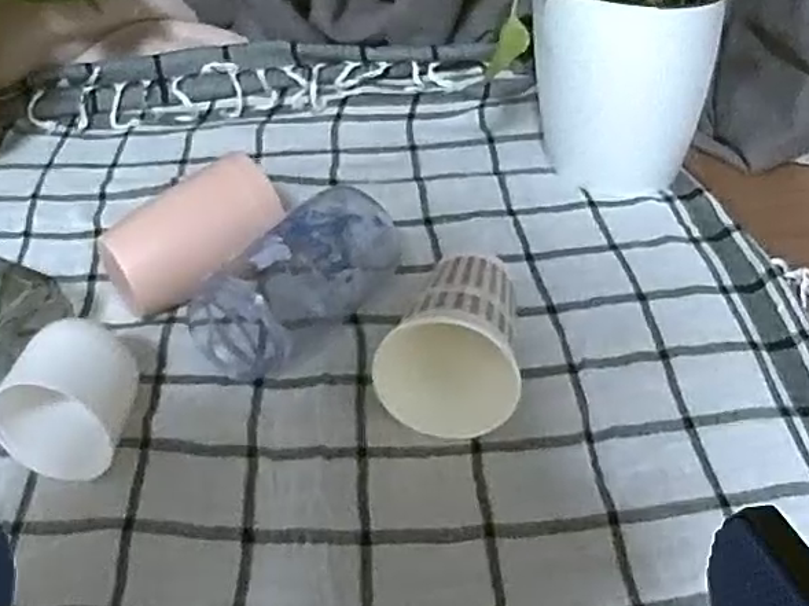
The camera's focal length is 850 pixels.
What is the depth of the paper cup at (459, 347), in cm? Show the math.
Actual span ≈ 7.0 cm
Edge pixels: (372, 357), (512, 342)
Apparent span = √((512 - 372)² + (357 - 342)²) = 141 px
Depth = focal length · actual span / apparent span = 850 · 7.0 / 141 = 42.2 cm
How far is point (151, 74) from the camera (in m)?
0.734
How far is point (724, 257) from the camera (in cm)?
53.8
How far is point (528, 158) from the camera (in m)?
0.653
